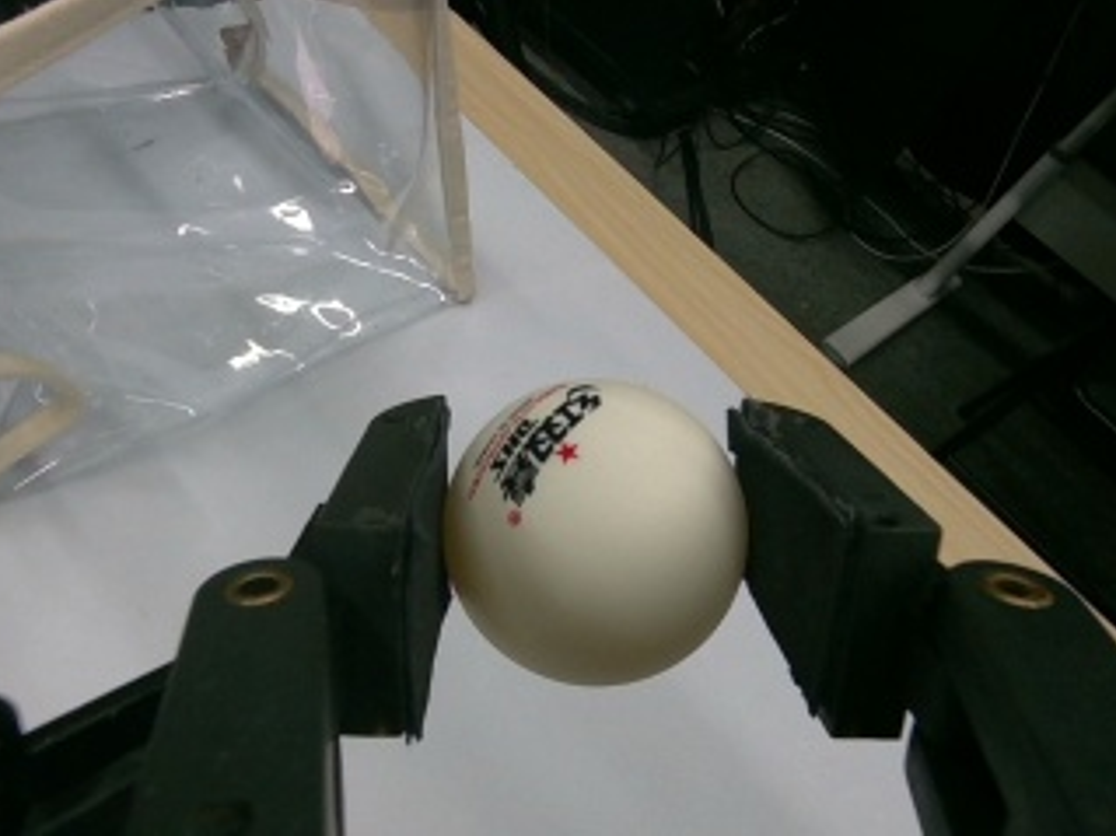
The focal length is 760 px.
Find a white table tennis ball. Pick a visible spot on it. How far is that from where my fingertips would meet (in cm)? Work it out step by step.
Where the fingertips would meet: pixel (590, 459), depth: about 11.2 cm
White table tennis ball: pixel (596, 515), depth: about 8.5 cm
Ahead = object depth - fingertip depth = 8.5 - 11.2 = -2.7 cm
Right of the fingertips: about -0.1 cm
Down from the fingertips: about 0.5 cm
Total distance = sqrt(ahead^2 + right^2 + down^2) = sqrt((-2.7)^2 + (-0.1)^2 + 0.5^2) = 2.7 cm
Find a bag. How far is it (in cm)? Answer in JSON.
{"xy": [127, 190], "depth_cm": 37.5}
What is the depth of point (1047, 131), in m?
1.43
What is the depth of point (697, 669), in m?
0.32
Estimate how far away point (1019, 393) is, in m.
1.02
